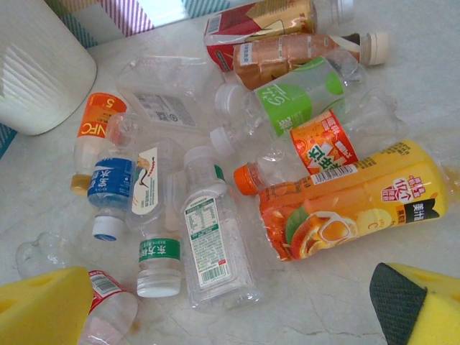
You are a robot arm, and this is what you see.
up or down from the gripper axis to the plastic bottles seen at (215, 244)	down
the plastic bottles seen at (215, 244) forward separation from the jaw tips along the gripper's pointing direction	11.0 cm
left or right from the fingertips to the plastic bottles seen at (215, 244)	left
